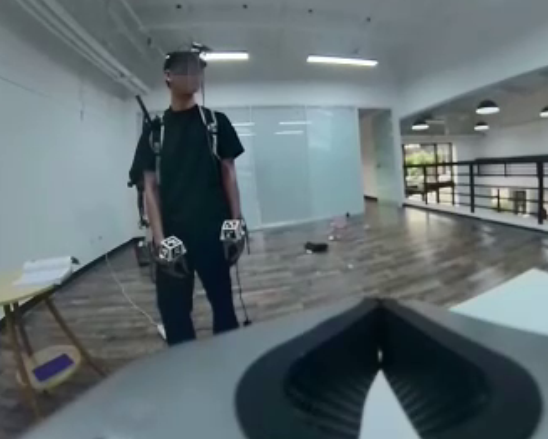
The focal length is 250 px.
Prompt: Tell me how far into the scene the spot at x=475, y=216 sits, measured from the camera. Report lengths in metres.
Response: 2.90

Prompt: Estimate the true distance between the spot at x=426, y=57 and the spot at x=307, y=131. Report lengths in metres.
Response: 2.48

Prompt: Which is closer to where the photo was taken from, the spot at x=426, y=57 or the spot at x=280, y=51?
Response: spot at x=426, y=57

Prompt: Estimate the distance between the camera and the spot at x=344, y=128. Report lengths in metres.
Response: 4.26

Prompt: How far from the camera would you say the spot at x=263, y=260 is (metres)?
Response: 2.97

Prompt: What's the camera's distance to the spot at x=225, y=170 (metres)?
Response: 1.21

